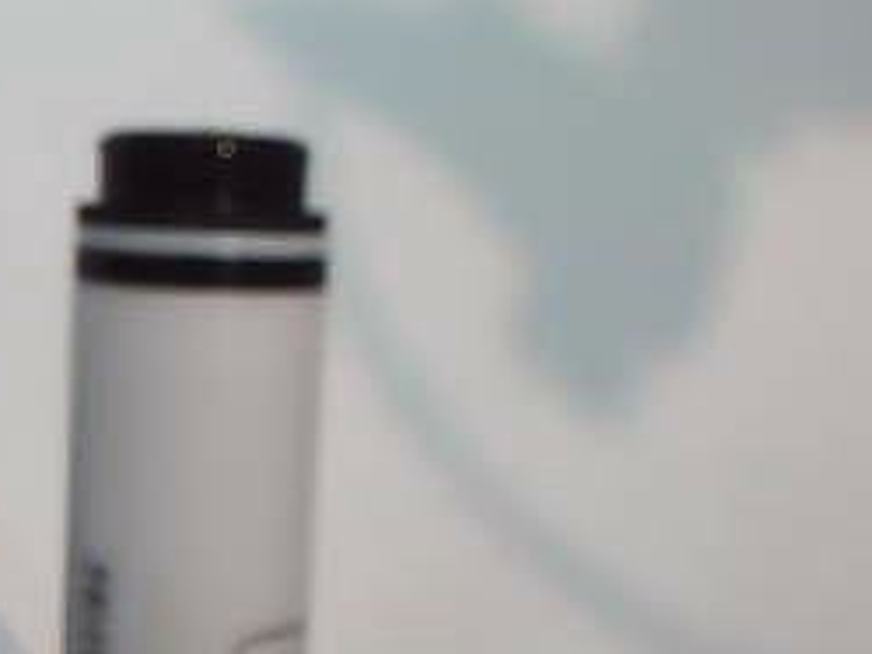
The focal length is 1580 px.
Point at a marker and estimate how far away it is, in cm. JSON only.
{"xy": [197, 236], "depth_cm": 8.6}
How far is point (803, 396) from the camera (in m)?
0.27
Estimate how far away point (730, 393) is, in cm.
26.9
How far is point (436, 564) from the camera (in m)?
0.24
